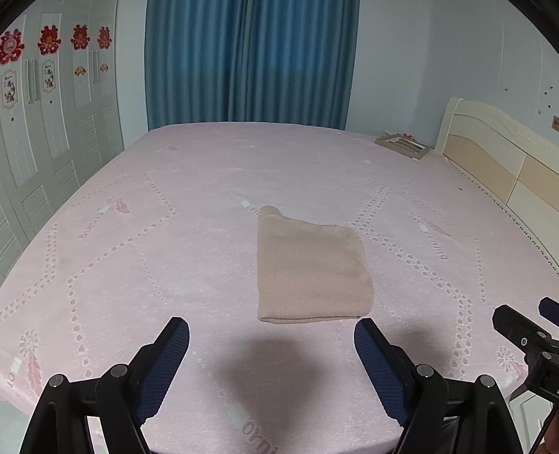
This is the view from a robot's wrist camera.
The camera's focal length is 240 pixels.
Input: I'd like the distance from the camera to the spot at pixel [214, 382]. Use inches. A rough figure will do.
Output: 11 in
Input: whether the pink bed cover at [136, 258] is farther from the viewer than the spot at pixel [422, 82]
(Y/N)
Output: N
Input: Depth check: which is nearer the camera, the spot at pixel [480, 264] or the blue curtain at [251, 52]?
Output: the spot at pixel [480, 264]
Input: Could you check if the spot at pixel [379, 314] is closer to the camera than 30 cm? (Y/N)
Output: N
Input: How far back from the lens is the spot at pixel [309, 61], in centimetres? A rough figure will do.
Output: 178 cm
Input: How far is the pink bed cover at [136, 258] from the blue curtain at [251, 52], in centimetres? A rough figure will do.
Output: 199 cm
